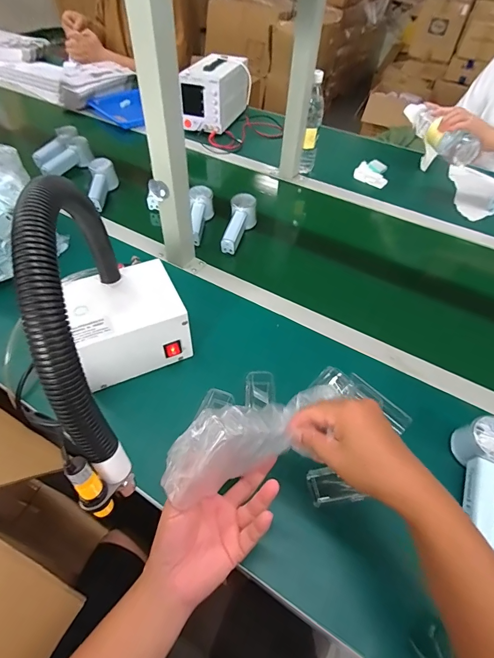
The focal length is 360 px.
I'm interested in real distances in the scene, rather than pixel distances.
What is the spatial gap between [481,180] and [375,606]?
109.7 cm

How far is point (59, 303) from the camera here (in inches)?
9.65

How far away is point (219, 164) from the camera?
1.221 metres

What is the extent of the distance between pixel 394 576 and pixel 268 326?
0.381 m

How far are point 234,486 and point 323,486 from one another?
106 mm

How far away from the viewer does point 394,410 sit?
0.494m

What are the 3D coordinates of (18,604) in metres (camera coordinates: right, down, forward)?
(-0.220, 0.265, 0.345)

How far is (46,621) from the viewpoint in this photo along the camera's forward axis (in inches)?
14.11

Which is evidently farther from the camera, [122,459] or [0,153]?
[0,153]

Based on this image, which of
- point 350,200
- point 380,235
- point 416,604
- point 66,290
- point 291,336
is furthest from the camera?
point 380,235

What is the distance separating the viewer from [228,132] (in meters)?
1.148

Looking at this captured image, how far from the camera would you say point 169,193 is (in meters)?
0.591

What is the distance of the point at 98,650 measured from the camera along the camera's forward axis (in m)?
0.312

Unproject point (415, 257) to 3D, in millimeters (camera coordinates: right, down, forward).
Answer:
(519, -222, 1105)

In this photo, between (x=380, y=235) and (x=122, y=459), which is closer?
(x=122, y=459)

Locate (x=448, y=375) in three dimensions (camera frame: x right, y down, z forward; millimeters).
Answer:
(319, 74, 566)

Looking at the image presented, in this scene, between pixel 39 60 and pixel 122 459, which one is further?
pixel 39 60

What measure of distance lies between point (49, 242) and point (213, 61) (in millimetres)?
1177

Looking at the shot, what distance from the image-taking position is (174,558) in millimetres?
348

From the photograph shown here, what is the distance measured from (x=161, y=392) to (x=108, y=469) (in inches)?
9.81

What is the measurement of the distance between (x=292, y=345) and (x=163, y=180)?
346mm

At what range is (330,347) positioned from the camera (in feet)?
2.036

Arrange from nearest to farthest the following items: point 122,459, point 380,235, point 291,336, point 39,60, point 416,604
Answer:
point 122,459, point 416,604, point 291,336, point 380,235, point 39,60
